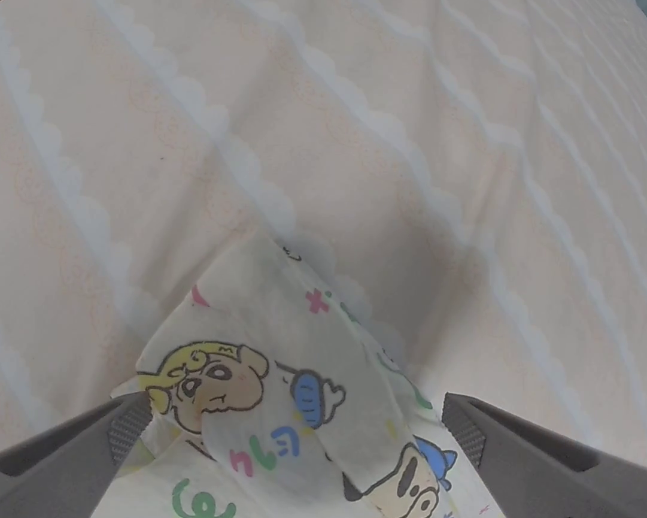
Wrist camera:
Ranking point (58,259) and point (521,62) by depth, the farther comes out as point (521,62).
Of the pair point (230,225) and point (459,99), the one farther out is point (459,99).
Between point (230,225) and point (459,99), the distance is 169 millimeters.
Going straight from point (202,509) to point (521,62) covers 355 millimeters.
